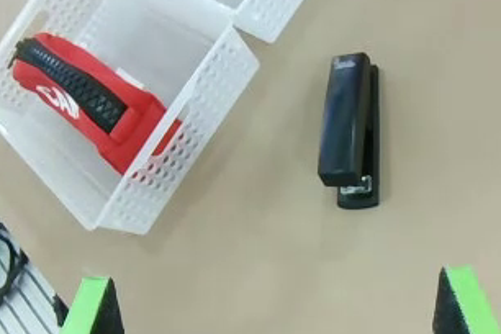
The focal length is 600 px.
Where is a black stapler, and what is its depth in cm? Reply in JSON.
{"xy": [351, 139], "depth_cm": 41.7}
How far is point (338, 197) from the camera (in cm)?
45.0
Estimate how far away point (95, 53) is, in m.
0.662
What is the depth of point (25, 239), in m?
0.604
